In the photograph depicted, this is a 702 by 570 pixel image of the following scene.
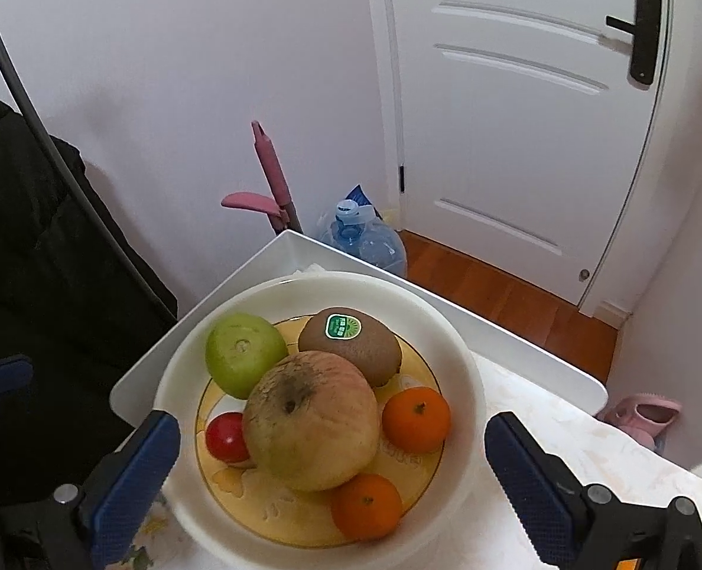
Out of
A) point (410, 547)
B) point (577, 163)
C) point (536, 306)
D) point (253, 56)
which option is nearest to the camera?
point (410, 547)

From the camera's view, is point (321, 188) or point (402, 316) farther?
point (321, 188)

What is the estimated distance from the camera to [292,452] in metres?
0.15

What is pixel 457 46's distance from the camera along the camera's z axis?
32.05 inches

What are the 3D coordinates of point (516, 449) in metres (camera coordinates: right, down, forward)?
(0.046, 0.043, 0.084)

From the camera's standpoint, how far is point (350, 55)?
879 mm

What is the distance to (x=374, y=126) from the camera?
1.11 m

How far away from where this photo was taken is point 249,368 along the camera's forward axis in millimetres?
198

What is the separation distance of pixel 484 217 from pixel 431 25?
2.142 feet

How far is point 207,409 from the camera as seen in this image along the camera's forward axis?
222 millimetres

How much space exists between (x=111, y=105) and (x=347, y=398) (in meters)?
0.63

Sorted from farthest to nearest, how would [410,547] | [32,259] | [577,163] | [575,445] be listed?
[577,163] > [32,259] > [575,445] > [410,547]

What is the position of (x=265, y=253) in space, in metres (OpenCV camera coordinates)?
(-0.067, -0.026, 0.280)

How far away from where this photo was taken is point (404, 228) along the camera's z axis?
1453 millimetres

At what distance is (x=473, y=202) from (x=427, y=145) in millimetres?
245

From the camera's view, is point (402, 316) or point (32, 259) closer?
point (402, 316)

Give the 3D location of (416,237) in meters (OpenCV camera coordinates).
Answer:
(0.264, -0.193, 1.433)

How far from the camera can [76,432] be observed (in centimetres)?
28.5

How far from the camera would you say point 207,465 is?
0.636ft

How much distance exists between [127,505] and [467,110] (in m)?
1.12

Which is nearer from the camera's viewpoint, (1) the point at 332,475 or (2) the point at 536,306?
(1) the point at 332,475

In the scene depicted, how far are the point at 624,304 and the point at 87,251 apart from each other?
1.41m

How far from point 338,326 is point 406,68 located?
1.02 m
